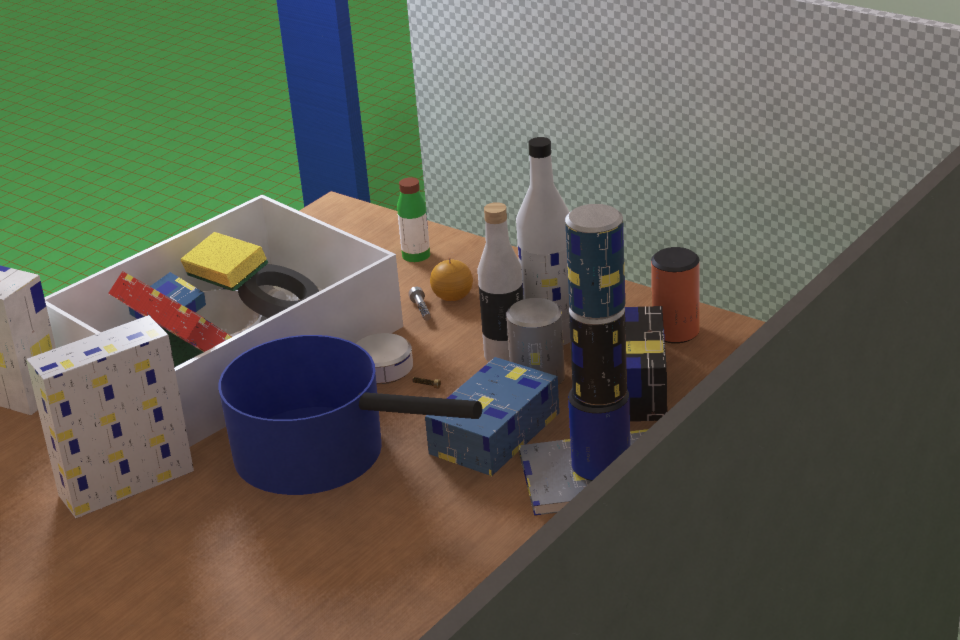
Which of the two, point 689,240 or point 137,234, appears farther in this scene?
point 137,234

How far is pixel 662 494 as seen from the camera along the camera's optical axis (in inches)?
64.29

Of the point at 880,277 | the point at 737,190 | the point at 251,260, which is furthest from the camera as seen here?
the point at 737,190

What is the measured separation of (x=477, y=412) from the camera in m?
2.103

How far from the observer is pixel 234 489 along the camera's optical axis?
2228 mm

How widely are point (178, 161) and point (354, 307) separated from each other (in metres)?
2.766

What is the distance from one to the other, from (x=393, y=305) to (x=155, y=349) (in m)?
0.450

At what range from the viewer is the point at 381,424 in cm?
233.0

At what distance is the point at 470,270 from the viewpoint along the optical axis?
2588 millimetres

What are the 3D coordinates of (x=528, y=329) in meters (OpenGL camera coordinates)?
(0.064, -0.013, -2.314)

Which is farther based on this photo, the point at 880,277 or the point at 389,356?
the point at 389,356

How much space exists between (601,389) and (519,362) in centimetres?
27.4

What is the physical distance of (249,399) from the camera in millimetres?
2317

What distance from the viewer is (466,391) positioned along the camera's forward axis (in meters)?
2.275

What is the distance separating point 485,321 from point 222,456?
0.404 meters

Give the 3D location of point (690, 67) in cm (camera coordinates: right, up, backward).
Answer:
(32.1, 38.5, -267.7)

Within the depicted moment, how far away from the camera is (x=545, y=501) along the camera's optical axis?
84.15 inches
